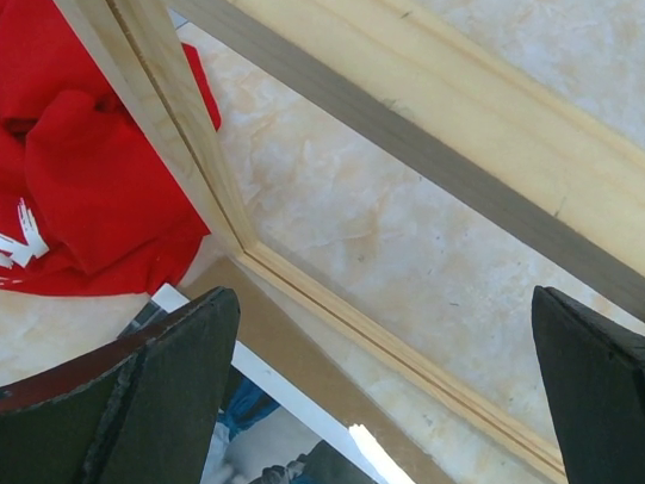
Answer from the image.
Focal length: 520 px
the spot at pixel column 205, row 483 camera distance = 0.375 meters
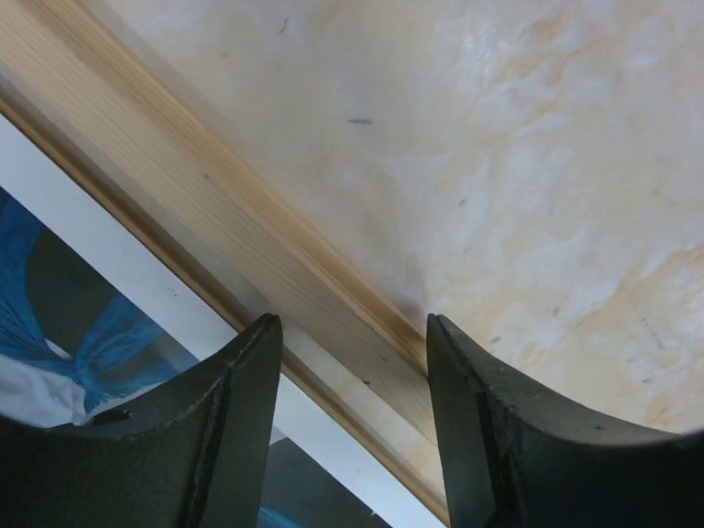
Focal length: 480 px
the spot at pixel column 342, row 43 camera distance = 0.131 meters
